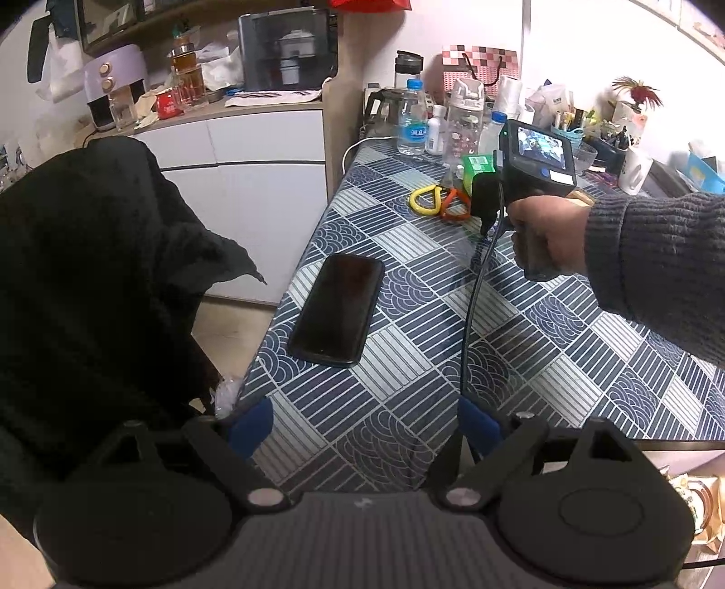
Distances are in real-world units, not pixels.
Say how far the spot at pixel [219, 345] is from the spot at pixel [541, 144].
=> 1284 mm
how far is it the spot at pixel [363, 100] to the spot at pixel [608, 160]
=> 785 mm
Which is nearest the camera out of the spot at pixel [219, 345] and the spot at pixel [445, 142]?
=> the spot at pixel [445, 142]
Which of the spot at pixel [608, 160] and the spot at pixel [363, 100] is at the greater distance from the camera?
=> the spot at pixel [363, 100]
